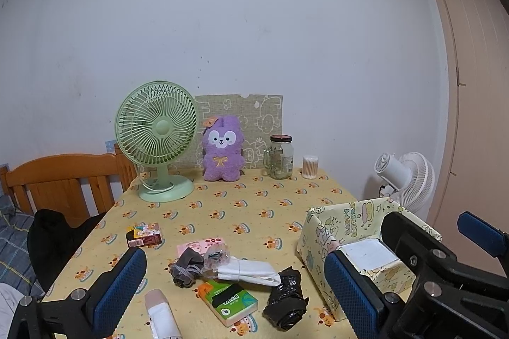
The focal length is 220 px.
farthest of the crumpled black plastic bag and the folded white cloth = The folded white cloth.
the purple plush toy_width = 13.7 centimeters.
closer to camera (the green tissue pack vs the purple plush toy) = The green tissue pack.
